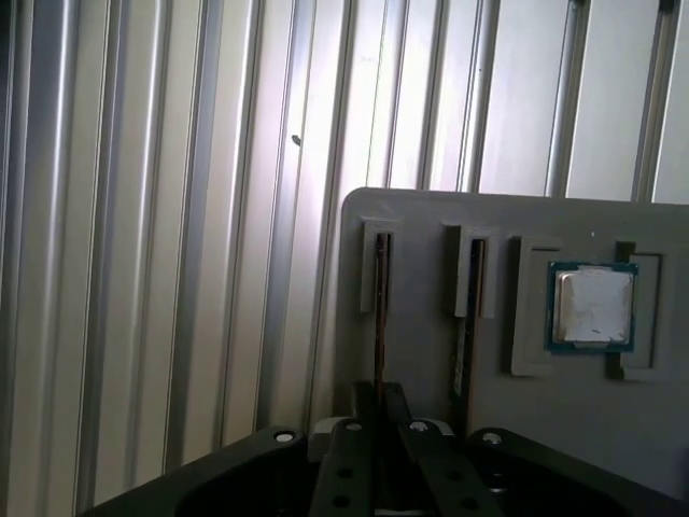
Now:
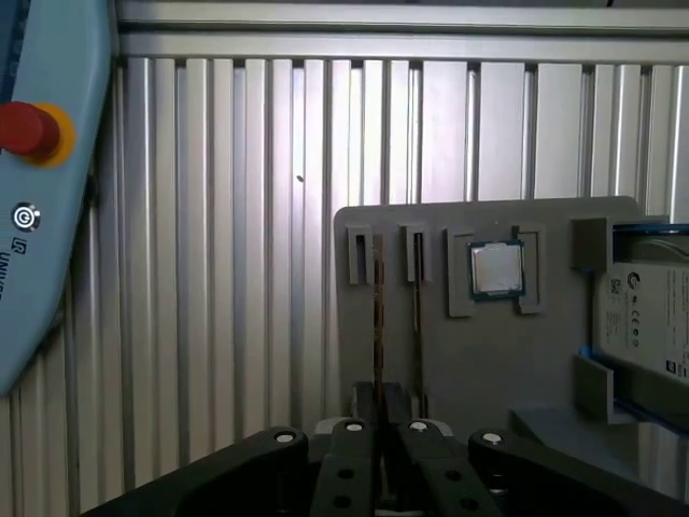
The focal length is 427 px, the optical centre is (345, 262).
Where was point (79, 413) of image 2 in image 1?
out of view
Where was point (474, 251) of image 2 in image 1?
[560, 276]
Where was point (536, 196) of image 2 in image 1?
[655, 199]
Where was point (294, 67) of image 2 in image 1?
out of view
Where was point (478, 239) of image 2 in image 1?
[568, 258]
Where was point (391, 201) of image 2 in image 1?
[433, 186]
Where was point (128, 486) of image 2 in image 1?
out of view
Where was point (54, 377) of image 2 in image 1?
out of view
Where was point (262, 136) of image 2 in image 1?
[244, 66]
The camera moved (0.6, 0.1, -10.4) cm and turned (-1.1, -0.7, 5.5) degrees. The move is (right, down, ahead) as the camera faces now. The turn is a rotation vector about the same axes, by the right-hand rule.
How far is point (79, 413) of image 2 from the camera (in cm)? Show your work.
Same point in image 1: out of view, so can't triangulate
Estimated depth ≈ 29.5 cm
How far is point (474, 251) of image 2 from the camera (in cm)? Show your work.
Same point in image 1: (560, 276)
Lens distortion: small
Corrected for the turn = (560, 276) rotated by (1.1, 0.7, -5.5) degrees = (567, 247)
Parallax in x = 567 − 474 = 93 px
Pixels from centre = 567 − 345 = 222 px
Depth = (focal length × move right − pixels from centre × move ahead) / parallax = (427 × 0.6 − 222 × (-10.4)) / 93 = (256.2 − (-2308.8)) / 93 = 2565 / 93 = 27.6 cm
